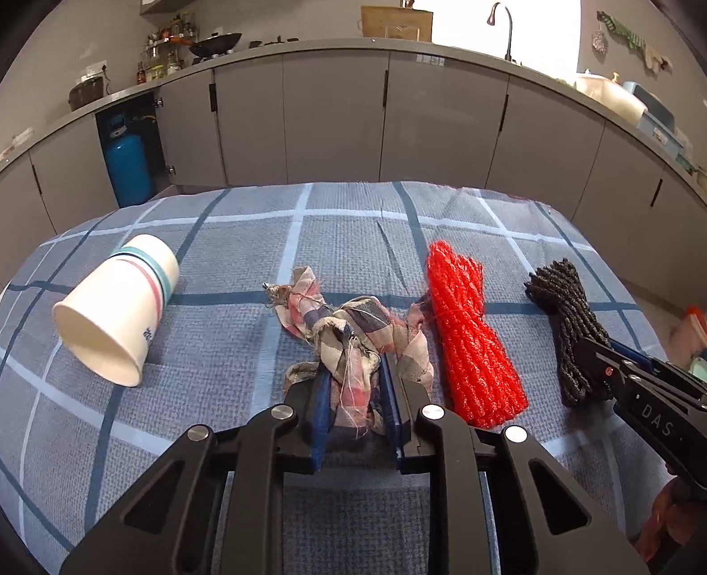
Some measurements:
(1) i need the depth for the surface at 545,281
Use inches.
Solution: 6.7
(2) which one is more distant the surface at 180,387 or the surface at 423,210
Solution: surface at 423,210
(3) Which is farther from the spot the photo was taken from, the surface at 421,358 or the surface at 244,98?
Solution: surface at 244,98
